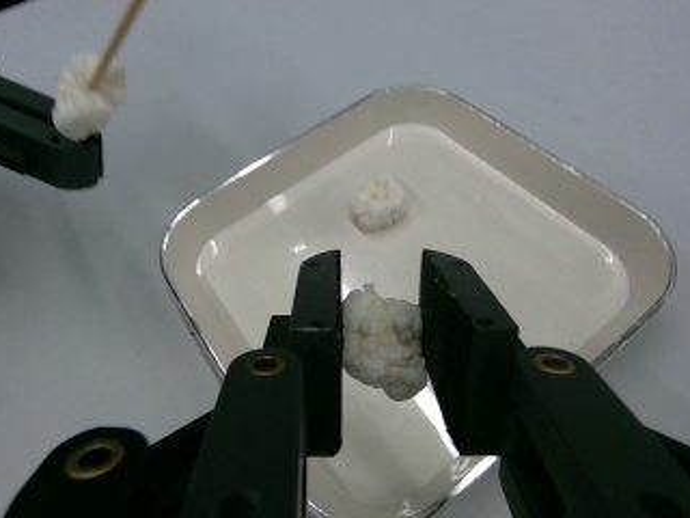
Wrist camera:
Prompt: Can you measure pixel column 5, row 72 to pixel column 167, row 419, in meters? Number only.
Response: 0.309

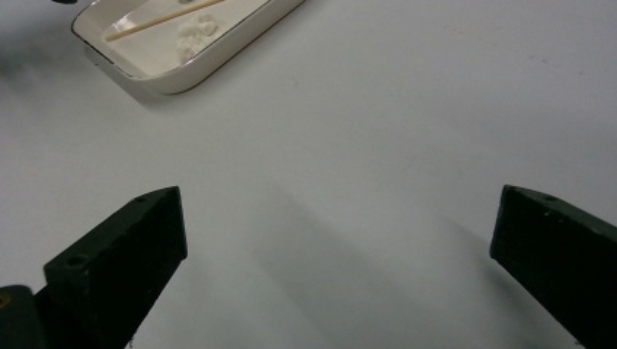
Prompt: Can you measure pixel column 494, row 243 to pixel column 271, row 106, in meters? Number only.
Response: 0.117

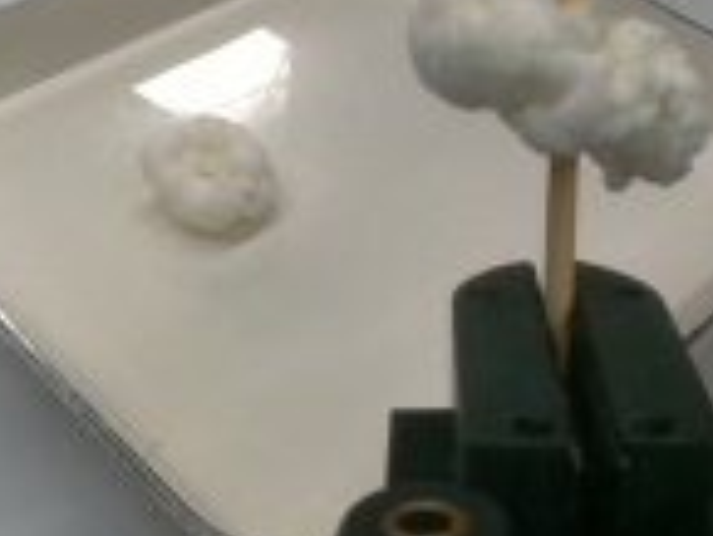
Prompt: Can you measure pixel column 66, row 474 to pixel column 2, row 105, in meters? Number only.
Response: 0.092

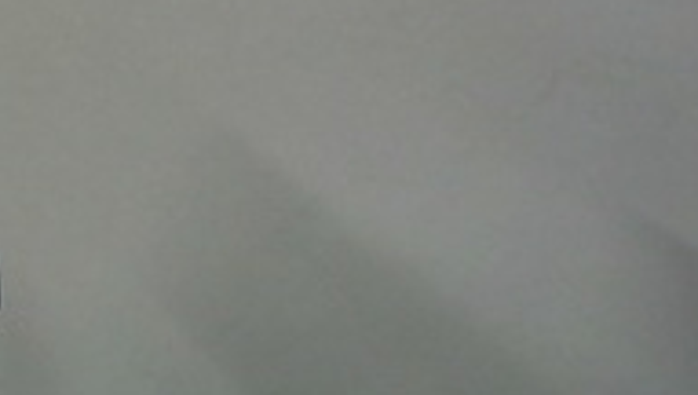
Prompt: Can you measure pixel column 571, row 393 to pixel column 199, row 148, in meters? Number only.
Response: 0.070

